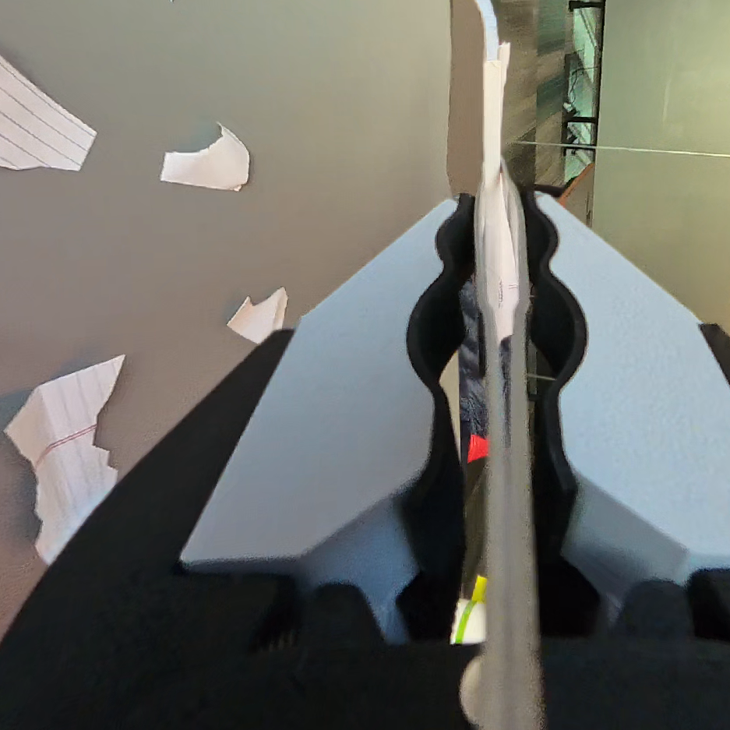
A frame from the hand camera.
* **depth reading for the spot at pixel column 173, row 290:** 322 mm
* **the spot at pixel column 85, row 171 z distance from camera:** 267 mm
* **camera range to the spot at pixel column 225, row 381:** 94 mm
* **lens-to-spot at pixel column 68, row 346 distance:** 283 mm
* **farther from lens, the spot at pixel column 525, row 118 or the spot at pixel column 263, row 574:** The spot at pixel column 525, row 118
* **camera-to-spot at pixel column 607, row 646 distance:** 55 mm
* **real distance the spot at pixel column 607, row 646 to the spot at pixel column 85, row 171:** 268 mm
